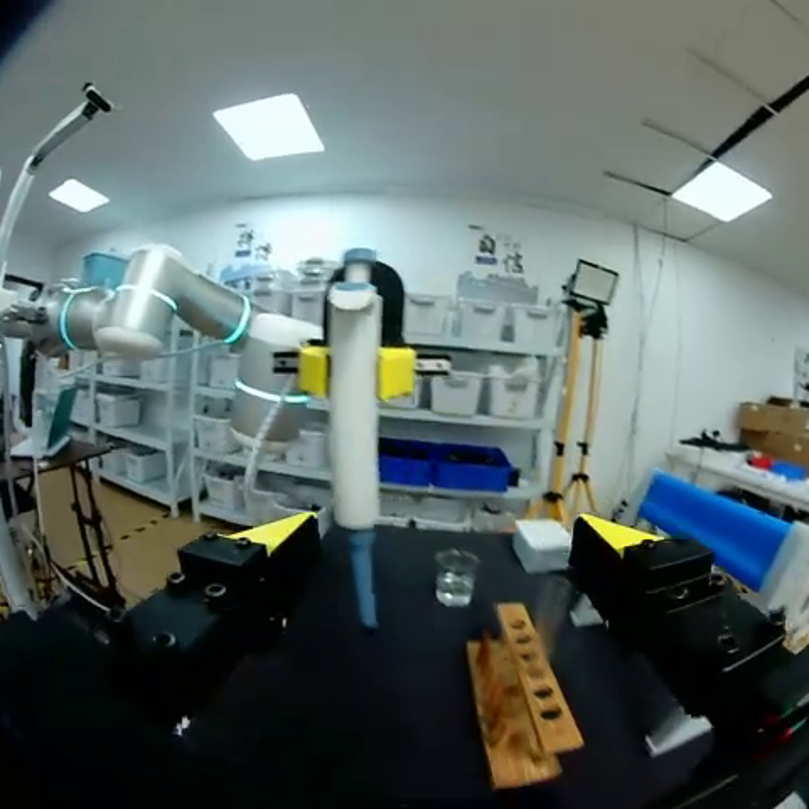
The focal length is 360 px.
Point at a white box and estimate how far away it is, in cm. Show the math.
Location: (454, 395)
Endpoints: (432, 390), (479, 395)
Apparent size = sqrt((479 - 432)^2 + (395 - 390)^2) = 47 px
Actual size ≈ 25.0 cm
Distance from the camera = focal length * actual size / apparent size = 360 * 25.0 / 47 = 191.5 cm
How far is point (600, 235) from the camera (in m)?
2.497
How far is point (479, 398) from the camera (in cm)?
201.3
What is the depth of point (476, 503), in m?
2.293
